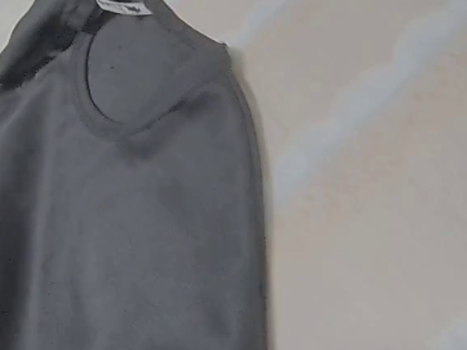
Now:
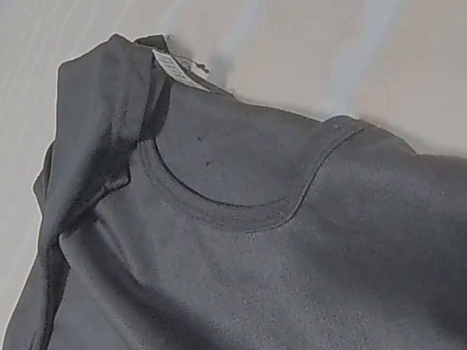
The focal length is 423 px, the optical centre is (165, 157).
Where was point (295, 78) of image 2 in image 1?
out of view
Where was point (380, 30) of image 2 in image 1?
out of view
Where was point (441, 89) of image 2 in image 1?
out of view
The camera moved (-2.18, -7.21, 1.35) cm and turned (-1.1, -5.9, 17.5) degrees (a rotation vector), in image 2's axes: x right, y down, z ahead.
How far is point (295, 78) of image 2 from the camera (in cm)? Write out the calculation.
Match in image 1: out of view, so can't triangulate
Depth ≈ 18.0 cm
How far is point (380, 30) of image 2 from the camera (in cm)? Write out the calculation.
Match in image 1: out of view, so can't triangulate
Depth ≈ 14.8 cm
